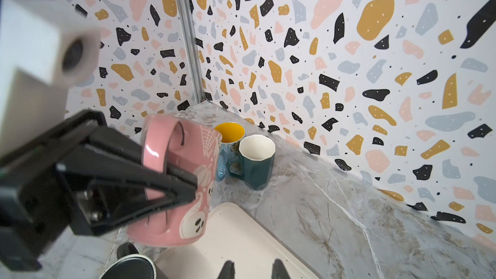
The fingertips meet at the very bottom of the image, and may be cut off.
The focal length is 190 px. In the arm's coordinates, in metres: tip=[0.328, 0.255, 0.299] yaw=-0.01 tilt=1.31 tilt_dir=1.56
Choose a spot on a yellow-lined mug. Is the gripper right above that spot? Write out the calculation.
Yellow-lined mug: pixel (229, 134)
Going straight down, the gripper lands: below the image
Gap right in the image: about -0.054 m
Gap up in the image: about 0.386 m
Image right, in the arm's axes = (cos(yaw), sin(yaw)) = (cos(-0.01), sin(-0.01)) = (1.000, -0.010)
Image up, in the arm's axes = (-sin(yaw), cos(yaw)) = (0.010, 1.000)
Move = gap right * image right + gap up * image up = -0.054 * (1.000, -0.010) + 0.386 * (0.010, 1.000) = (-0.050, 0.387) m
New position = tip + move = (0.328, 0.255) + (-0.050, 0.387) = (0.278, 0.642) m
Length of the move = sqrt((-0.050)^2 + 0.387^2) = 0.390 m
Lined up (within 0.02 m)? 0.390 >= 0.02, so no
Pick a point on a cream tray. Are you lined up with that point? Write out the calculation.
Cream tray: pixel (250, 228)
Going straight down, the gripper lands: below the image
Gap right in the image: about 0.004 m
Gap up in the image: about 0.180 m
Image right, in the arm's axes = (cos(yaw), sin(yaw)) = (cos(-0.01), sin(-0.01)) = (1.000, -0.010)
Image up, in the arm's axes = (-sin(yaw), cos(yaw)) = (0.010, 1.000)
Move = gap right * image right + gap up * image up = 0.004 * (1.000, -0.010) + 0.180 * (0.010, 1.000) = (0.006, 0.180) m
New position = tip + move = (0.328, 0.255) + (0.006, 0.180) = (0.334, 0.435) m
Length of the move = sqrt(0.006^2 + 0.180^2) = 0.180 m
Lined up (within 0.02 m)? 0.180 >= 0.02, so no
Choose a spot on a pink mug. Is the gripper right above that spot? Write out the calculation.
Pink mug: pixel (162, 228)
Going straight down, the gripper lands: below the image
Gap right in the image: about -0.080 m
Gap up in the image: about 0.055 m
Image right, in the arm's axes = (cos(yaw), sin(yaw)) = (cos(-0.01), sin(-0.01)) = (1.000, -0.010)
Image up, in the arm's axes = (-sin(yaw), cos(yaw)) = (0.010, 1.000)
Move = gap right * image right + gap up * image up = -0.080 * (1.000, -0.010) + 0.055 * (0.010, 1.000) = (-0.079, 0.056) m
New position = tip + move = (0.328, 0.255) + (-0.079, 0.056) = (0.249, 0.311) m
Length of the move = sqrt((-0.079)^2 + 0.056^2) = 0.097 m
Lined up (within 0.02 m)? 0.097 >= 0.02, so no
